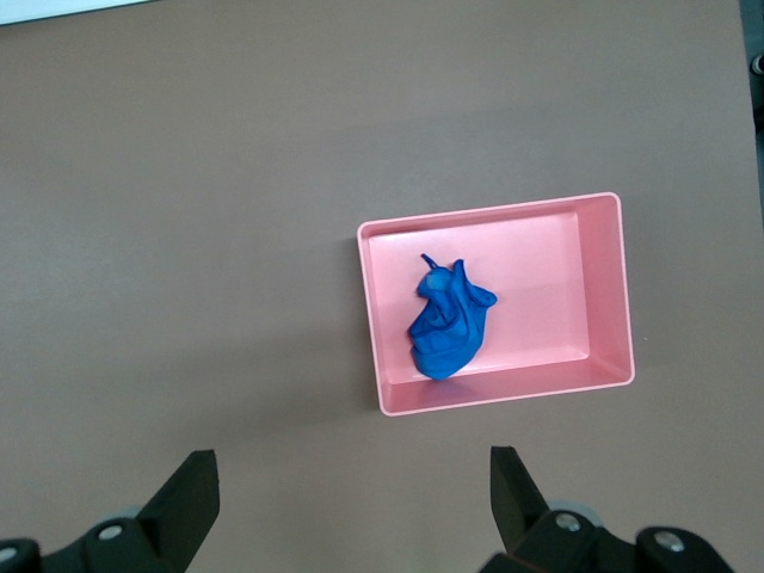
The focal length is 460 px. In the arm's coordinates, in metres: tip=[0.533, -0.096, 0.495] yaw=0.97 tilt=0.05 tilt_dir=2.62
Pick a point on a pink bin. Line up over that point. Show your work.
Pink bin: at (373, 334)
Where the gripper would land: (375, 311)
Error right in the picture ≈ -0.002 m
Error up in the picture ≈ -0.024 m
Picture right, in the arm's axes = (cos(yaw), sin(yaw)) = (cos(0.97), sin(0.97)) = (0.565, 0.825)
Picture up, in the arm's axes = (-sin(yaw), cos(yaw)) = (-0.825, 0.565)
Move = error right × picture right + error up × picture up = -0.002 × (0.565, 0.825) + (-0.024) × (-0.825, 0.565) = (0.019, -0.015) m
Target = tip + move = (0.533, -0.096) + (0.019, -0.015) = (0.552, -0.111) m
Distance to move = √(0.019² + (-0.015)²) = 0.024 m
Lined up already (within 0.02 m)? 0.024 ≥ 0.02, so no
